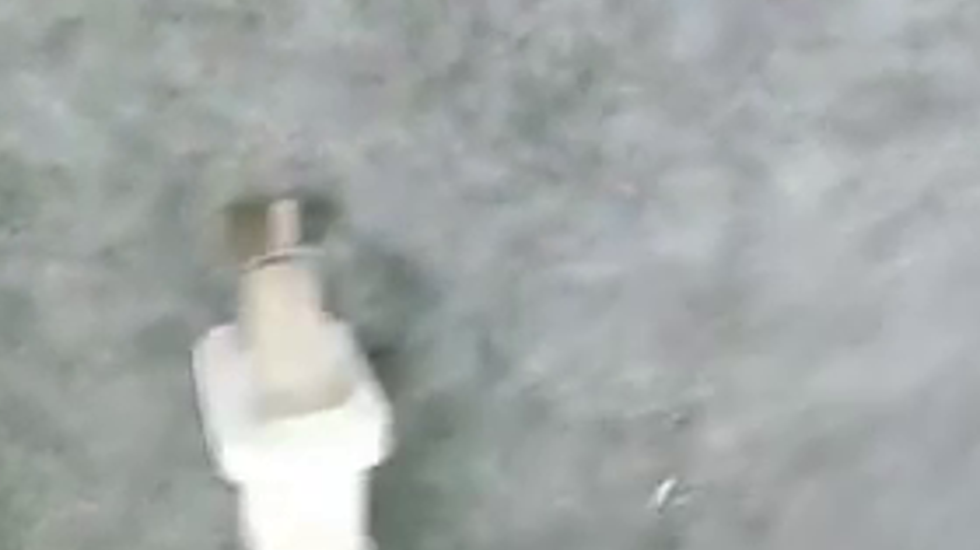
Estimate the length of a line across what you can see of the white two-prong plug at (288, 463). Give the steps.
True size ≈ 1.6 cm
Edge pixels: (233, 482), (389, 431)
Apparent size = √((389 − 233)² + (482 − 431)²) = 164 px
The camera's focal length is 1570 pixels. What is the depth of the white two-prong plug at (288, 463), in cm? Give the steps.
Distance = focal length × true size / apparent size = 1570 × 1.6 / 164 = 15.3 cm
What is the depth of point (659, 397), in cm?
14.9
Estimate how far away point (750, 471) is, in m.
0.15
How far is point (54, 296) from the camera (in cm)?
15.7
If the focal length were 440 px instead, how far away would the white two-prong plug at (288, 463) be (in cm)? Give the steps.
Distance = focal length × true size / apparent size = 440 × 1.6 / 164 = 4.3 cm
